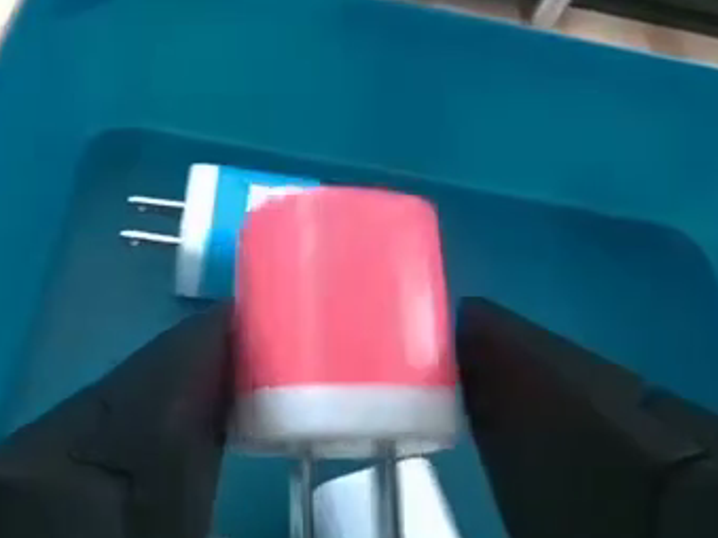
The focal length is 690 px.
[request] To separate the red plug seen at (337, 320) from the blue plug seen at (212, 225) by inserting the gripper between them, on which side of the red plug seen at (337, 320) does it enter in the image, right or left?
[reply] left
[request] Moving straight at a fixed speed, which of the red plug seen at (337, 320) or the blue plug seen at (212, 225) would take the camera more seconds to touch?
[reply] the blue plug
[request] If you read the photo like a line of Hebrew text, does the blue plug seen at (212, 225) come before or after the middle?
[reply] after
